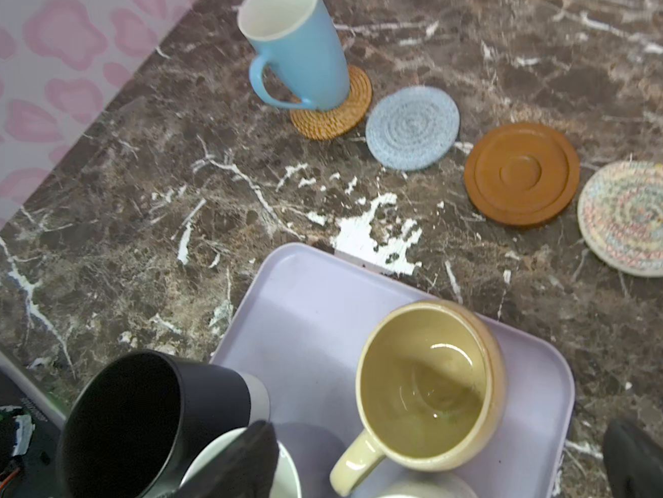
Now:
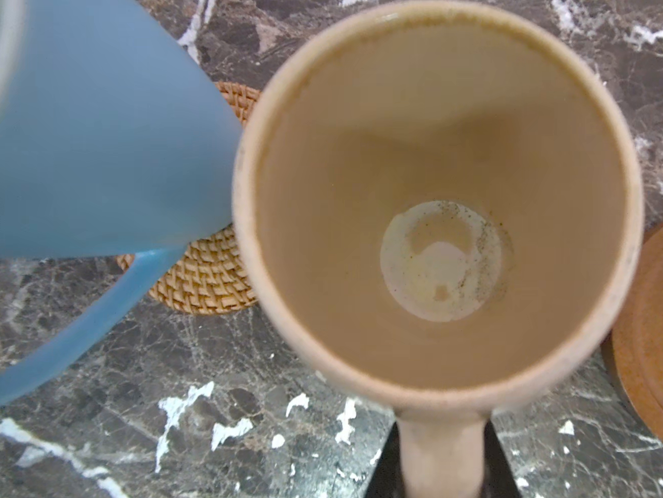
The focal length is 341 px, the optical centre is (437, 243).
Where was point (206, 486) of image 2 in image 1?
[291, 199]
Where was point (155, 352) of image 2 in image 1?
[291, 150]
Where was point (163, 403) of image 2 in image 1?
[287, 168]
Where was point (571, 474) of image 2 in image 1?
[437, 223]
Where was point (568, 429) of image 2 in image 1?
[441, 205]
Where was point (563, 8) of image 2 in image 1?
[487, 50]
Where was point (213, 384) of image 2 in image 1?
[307, 164]
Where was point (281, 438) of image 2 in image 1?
[324, 187]
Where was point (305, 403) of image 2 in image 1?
[338, 177]
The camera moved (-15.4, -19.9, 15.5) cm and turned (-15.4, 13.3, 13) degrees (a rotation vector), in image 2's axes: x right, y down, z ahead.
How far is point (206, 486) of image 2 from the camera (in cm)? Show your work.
In image 1: (291, 199)
Lens distortion: small, but non-square pixels can throw off triangulation
Depth ≈ 16.0 cm
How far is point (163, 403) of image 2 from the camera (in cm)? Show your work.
In image 1: (287, 168)
Lens distortion: small, but non-square pixels can throw off triangulation
Depth ≈ 16.3 cm
